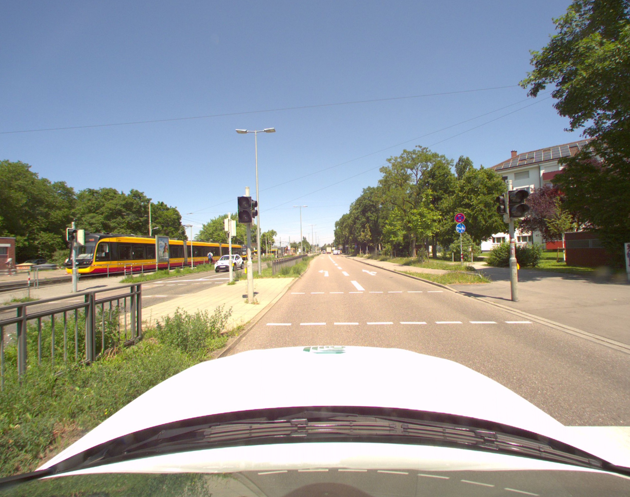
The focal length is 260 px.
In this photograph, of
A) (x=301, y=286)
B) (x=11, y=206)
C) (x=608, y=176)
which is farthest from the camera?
(x=11, y=206)

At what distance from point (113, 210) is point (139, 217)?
7622mm

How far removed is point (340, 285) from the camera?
437 inches

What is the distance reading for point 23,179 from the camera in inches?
2333

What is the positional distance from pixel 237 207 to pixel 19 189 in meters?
79.8

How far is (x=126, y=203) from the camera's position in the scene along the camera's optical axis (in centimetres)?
5227

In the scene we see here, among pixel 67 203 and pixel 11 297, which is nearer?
pixel 11 297

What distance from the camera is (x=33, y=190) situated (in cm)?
5918

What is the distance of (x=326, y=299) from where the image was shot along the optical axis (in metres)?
8.16

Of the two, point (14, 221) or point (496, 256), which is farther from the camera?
point (14, 221)

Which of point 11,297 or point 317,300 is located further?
point 11,297

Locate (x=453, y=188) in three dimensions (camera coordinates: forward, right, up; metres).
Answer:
(35.27, 18.97, 8.14)

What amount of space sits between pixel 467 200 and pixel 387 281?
833 inches

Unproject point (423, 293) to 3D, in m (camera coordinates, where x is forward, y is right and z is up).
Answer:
(8.97, 3.76, -1.53)

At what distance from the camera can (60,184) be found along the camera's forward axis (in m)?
65.1

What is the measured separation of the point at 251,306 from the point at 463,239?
24715 mm

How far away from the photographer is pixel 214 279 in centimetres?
1646

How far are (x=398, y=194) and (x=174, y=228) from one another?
65704mm

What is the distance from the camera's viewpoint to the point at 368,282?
12117 millimetres

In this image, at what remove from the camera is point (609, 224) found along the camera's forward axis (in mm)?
10998

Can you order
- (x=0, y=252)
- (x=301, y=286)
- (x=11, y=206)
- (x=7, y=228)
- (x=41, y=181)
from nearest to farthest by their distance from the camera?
(x=301, y=286) → (x=0, y=252) → (x=11, y=206) → (x=7, y=228) → (x=41, y=181)

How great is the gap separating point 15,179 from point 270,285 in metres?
79.4

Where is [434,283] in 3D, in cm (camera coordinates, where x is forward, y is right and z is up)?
(1096, 508, -147)
